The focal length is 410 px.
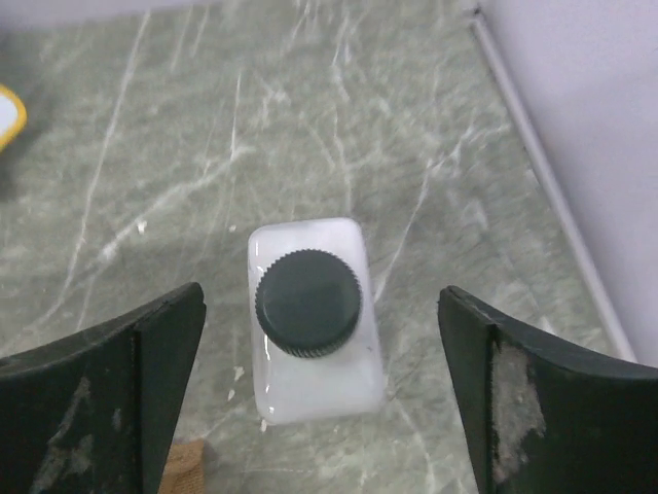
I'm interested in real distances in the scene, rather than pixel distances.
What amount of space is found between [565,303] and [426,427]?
0.15 m

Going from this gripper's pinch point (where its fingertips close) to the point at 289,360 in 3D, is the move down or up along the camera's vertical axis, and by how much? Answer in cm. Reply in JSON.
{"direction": "down", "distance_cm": 2.3}

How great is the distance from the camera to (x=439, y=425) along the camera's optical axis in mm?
281

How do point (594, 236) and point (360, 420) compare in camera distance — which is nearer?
point (360, 420)

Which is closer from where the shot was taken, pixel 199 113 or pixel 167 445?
pixel 167 445

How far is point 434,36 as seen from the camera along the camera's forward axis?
41.3cm

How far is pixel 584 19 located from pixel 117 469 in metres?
0.42

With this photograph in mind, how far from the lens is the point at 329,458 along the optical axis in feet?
0.90

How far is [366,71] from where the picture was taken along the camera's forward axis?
15.60 inches

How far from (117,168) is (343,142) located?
7.99 inches

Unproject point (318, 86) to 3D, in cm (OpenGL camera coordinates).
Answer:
(-1.8, 15.2, -38.9)

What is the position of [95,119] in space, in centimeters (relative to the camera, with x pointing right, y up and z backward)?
(-22.7, 11.7, -37.6)

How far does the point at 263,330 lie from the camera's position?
143mm

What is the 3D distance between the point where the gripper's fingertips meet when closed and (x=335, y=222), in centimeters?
2.9

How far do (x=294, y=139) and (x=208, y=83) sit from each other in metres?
0.11

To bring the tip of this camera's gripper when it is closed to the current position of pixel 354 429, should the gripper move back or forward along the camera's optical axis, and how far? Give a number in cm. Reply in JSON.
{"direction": "forward", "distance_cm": 13.1}

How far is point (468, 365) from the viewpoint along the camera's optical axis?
11.5 cm

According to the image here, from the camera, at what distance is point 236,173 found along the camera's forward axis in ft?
1.16

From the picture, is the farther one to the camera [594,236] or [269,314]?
[594,236]

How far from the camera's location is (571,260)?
0.33 m

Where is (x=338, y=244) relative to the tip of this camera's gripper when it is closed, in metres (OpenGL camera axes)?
(0.004, 0.017, -0.005)

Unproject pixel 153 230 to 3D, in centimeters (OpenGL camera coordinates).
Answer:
(-15.2, 1.2, -33.5)

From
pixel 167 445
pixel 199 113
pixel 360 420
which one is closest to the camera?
pixel 167 445

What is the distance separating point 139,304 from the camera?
0.31 meters

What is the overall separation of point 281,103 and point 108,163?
6.50 inches

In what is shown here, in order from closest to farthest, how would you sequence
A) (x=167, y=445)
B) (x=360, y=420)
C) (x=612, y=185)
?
(x=167, y=445) < (x=360, y=420) < (x=612, y=185)

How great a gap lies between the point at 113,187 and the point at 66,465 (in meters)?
0.32
